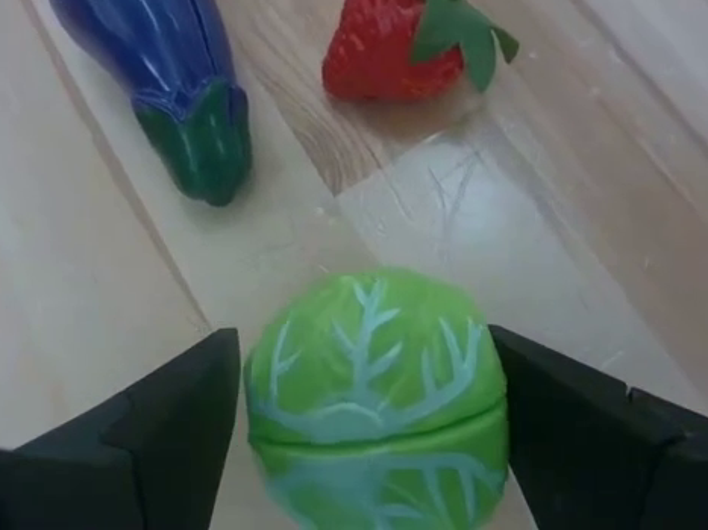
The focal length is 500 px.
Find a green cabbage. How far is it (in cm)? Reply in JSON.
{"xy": [375, 386], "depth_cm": 8.0}
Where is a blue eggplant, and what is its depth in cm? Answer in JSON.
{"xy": [167, 76], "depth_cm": 10.7}
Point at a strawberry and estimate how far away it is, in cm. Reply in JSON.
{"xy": [402, 46], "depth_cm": 10.4}
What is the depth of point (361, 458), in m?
0.079
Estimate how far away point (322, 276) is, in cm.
12.3
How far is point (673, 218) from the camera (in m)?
0.114
